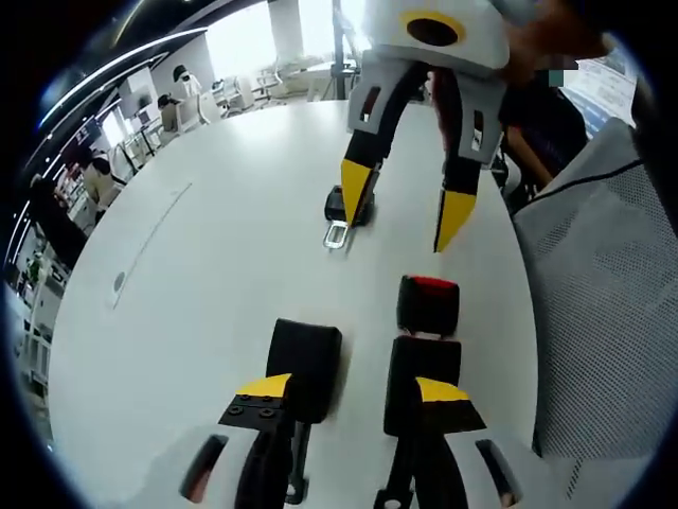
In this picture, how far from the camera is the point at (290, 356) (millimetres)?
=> 141 millimetres
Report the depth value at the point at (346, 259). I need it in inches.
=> 8.3 inches
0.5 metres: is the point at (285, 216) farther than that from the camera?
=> No
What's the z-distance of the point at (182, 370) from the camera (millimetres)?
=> 152 millimetres
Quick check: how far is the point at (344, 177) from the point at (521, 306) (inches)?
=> 8.0 inches
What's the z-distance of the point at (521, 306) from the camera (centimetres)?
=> 17.4 centimetres
